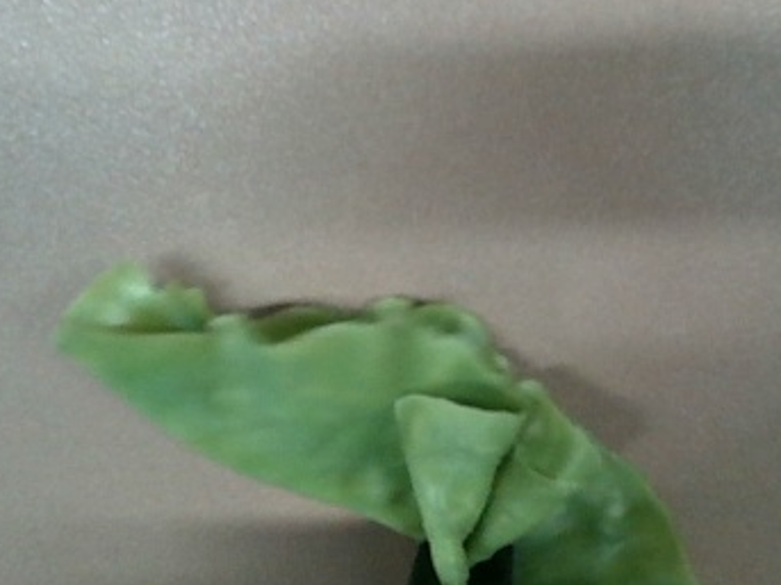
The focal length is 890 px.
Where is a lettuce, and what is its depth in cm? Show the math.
Location: (383, 410)
Opposite edges: (384, 524), (491, 339)
Size in the image = √((491 - 384)² + (524 - 339)²) = 214 px
Actual size ≈ 3.7 cm
Distance = focal length × actual size / size in the image = 890 × 3.7 / 214 = 15.4 cm
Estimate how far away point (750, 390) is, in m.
0.155
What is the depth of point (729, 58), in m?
0.142
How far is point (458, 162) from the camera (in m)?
0.144
